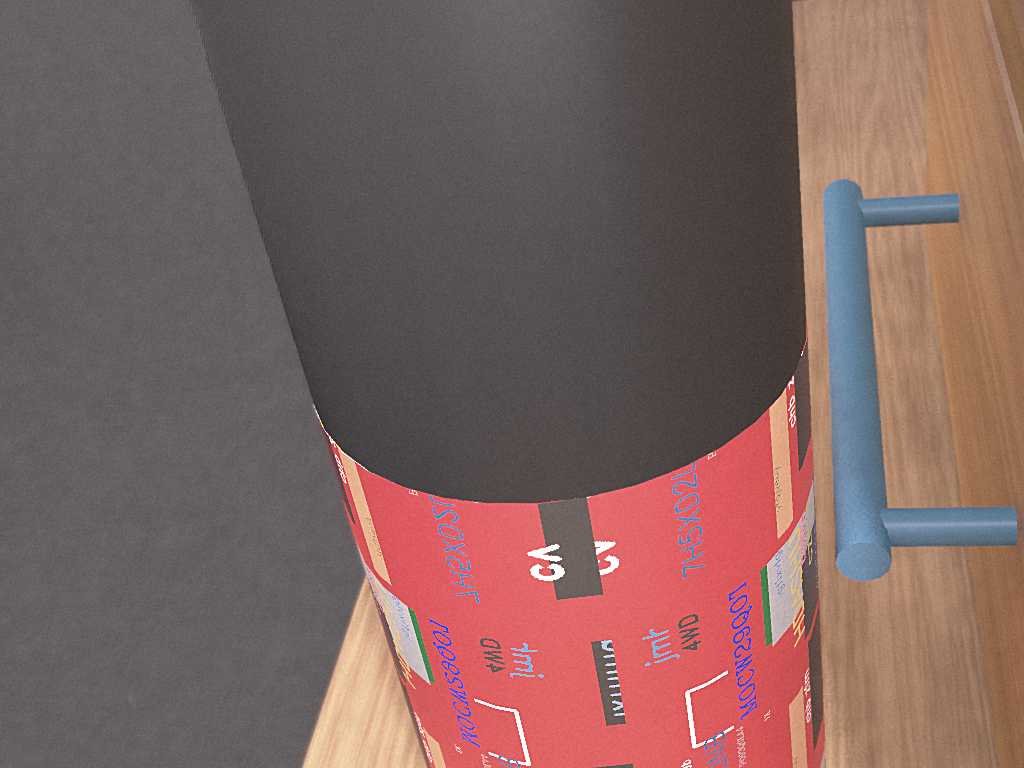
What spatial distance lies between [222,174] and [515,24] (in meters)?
2.464

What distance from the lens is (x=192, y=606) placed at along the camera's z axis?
166.1 cm

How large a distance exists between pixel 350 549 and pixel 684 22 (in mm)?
1552

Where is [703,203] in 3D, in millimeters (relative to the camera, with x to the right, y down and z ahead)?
(26, -25, 194)

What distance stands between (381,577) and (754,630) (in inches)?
2.62

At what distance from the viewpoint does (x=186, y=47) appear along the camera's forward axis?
307.6 centimetres

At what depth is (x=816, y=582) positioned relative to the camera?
27.1cm

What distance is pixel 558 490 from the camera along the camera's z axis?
0.214 m

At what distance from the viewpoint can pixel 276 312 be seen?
215.0 centimetres

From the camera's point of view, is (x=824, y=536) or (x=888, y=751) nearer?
(x=888, y=751)

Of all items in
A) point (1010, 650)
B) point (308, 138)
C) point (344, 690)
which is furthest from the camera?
point (344, 690)

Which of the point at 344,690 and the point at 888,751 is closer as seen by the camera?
the point at 888,751

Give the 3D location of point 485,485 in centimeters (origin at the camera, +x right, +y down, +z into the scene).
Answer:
(-0.4, 1.5, 21.5)

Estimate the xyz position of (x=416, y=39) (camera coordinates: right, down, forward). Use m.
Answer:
(-0.012, -0.042, 0.171)

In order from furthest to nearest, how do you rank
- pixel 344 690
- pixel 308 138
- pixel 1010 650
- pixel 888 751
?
pixel 344 690 > pixel 888 751 > pixel 1010 650 > pixel 308 138

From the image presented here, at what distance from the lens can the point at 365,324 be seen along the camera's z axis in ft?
0.671

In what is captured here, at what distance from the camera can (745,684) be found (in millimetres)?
253

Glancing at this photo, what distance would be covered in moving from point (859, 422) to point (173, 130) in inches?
101.91

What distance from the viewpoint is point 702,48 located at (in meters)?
0.182

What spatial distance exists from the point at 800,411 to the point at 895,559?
0.606ft

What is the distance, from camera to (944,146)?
41.6cm

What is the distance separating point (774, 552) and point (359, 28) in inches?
4.70

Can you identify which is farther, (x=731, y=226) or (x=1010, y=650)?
(x=1010, y=650)
